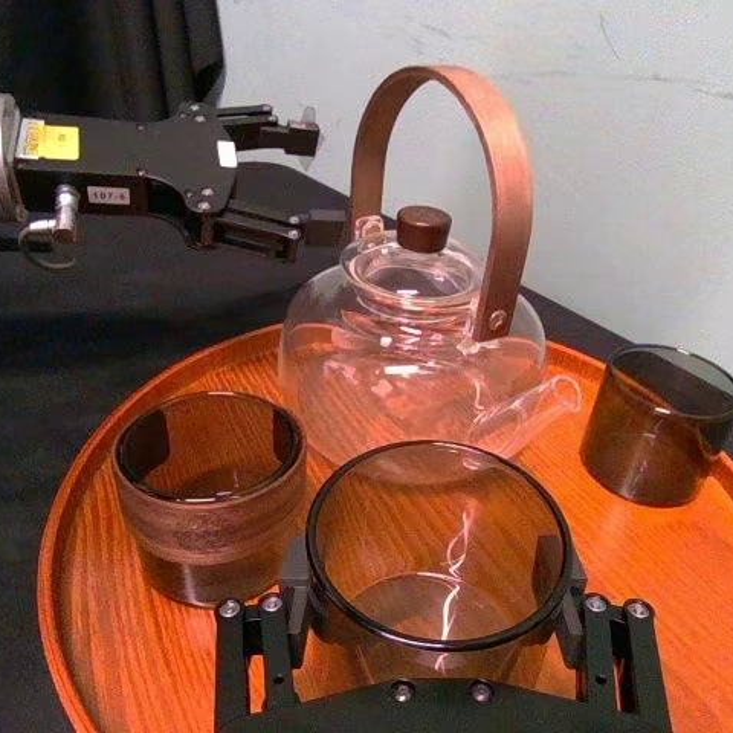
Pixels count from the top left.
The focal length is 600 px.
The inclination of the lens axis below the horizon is 32°.
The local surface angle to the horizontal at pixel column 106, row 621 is 0°.
